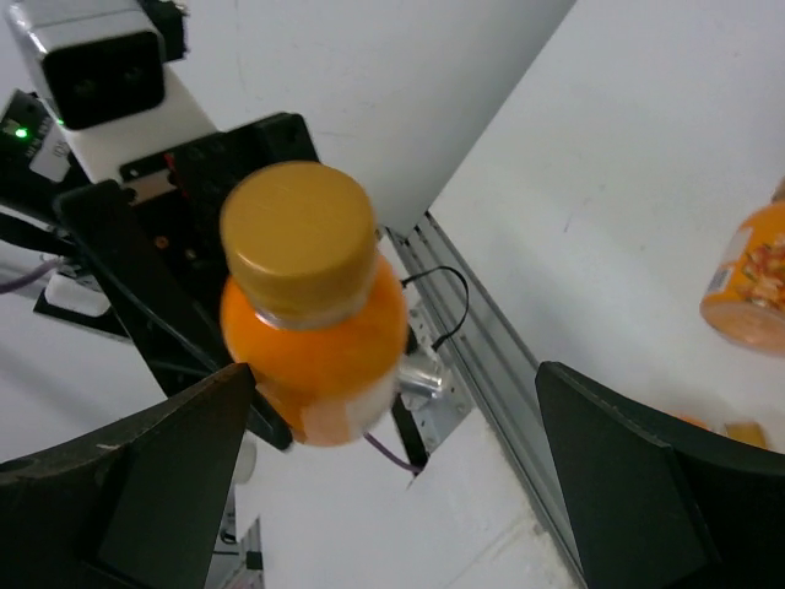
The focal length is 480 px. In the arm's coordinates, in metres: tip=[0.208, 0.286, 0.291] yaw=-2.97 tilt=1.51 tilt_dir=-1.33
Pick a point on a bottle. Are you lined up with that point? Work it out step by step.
Bottle: pixel (312, 303)
Spot straight below the gripper: (392, 373)
Gap right in the image ~ 0.020 m (measured in the arm's xy plane; from this camera angle, the point appears left of the landing spot)
Gap up in the image ~ -0.002 m
Image right, in the arm's axes = (cos(yaw), sin(yaw)) = (cos(-2.97), sin(-2.97)) = (-0.985, -0.171)
Image up, in the arm's axes = (-sin(yaw), cos(yaw)) = (0.171, -0.985)
Move = gap right * image right + gap up * image up = 0.020 * (-0.985, -0.171) + (-0.002) * (0.171, -0.985) = (-0.020, -0.001) m
Target = tip + move = (0.208, 0.286) + (-0.020, -0.001) = (0.188, 0.285) m
Distance to move = sqrt((-0.020)**2 + (-0.001)**2) = 0.02002 m
Lined up (within 0.02 m)? 0.02002 >= 0.02, so no
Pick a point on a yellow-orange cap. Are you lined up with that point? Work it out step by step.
Yellow-orange cap: pixel (298, 223)
Spot straight below the gripper: (392, 373)
Gap right in the image ~ 0.028 m (measured in the arm's xy plane; from this camera angle, the point appears left of the landing spot)
Gap up in the image ~ 0.011 m
Image right, in the arm's axes = (cos(yaw), sin(yaw)) = (cos(-2.97), sin(-2.97)) = (-0.985, -0.171)
Image up, in the arm's axes = (-sin(yaw), cos(yaw)) = (0.171, -0.985)
Move = gap right * image right + gap up * image up = 0.028 * (-0.985, -0.171) + 0.011 * (0.171, -0.985) = (-0.026, -0.016) m
Target = tip + move = (0.208, 0.286) + (-0.026, -0.016) = (0.182, 0.270) m
Distance to move = sqrt((-0.026)**2 + (-0.016)**2) = 0.031 m
Lined up (within 0.02 m)? 0.031 >= 0.02, so no
